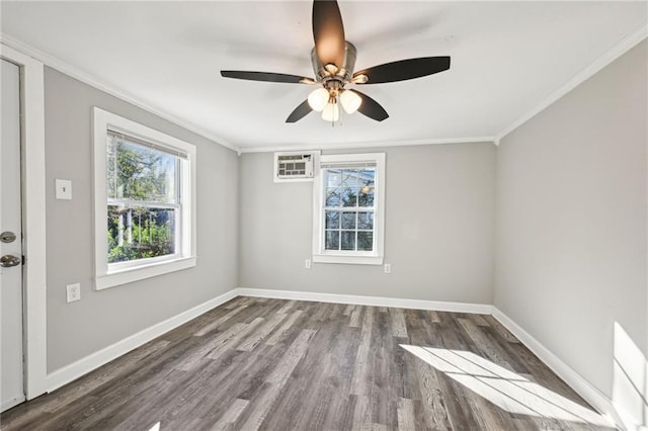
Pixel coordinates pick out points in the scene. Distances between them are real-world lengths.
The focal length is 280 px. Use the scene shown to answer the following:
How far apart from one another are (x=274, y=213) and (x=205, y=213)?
1.03 meters

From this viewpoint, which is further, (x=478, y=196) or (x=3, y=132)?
(x=478, y=196)

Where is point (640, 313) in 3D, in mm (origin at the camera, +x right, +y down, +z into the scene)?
(1728, 534, 1547)

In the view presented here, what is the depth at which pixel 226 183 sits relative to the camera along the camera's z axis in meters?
4.04

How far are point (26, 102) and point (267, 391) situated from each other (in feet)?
8.15

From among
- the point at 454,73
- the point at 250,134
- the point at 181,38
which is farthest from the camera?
the point at 250,134

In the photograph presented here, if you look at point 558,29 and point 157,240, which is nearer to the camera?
point 558,29

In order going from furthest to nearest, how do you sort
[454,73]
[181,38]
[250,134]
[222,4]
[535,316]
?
[250,134], [535,316], [454,73], [181,38], [222,4]

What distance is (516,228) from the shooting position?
3020mm

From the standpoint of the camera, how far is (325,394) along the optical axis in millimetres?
1963

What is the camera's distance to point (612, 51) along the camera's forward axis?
1.73 metres

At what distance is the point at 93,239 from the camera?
7.34 ft

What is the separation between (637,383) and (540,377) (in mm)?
710

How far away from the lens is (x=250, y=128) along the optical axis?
340cm

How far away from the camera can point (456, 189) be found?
12.2ft

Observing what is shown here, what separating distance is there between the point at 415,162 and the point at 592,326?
249cm

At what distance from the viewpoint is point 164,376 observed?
7.02 ft

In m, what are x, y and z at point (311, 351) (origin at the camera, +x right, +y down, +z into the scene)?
(-0.12, 1.24, 2.58)

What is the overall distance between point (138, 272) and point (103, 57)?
1753 millimetres

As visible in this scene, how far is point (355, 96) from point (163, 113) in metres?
2.15

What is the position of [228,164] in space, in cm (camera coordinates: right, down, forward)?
(-138, -74, 407)

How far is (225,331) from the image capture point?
299cm
